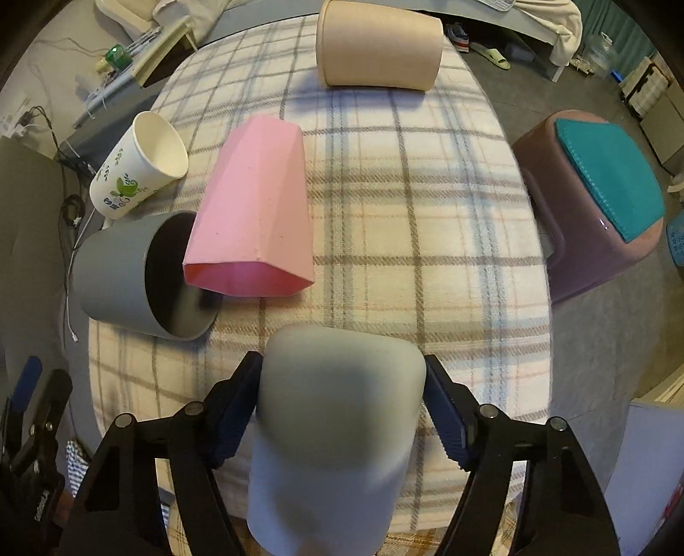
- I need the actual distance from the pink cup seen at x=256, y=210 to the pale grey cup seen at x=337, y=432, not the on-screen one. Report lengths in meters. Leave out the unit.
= 0.092
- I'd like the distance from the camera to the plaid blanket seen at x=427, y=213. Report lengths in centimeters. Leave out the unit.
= 15.5
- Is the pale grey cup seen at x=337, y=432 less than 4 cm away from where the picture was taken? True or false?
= False
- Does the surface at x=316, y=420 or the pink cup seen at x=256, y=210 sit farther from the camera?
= pink cup seen at x=256, y=210
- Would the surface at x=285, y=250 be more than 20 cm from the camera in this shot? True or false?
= False
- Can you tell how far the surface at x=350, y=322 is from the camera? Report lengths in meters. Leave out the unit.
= 0.148
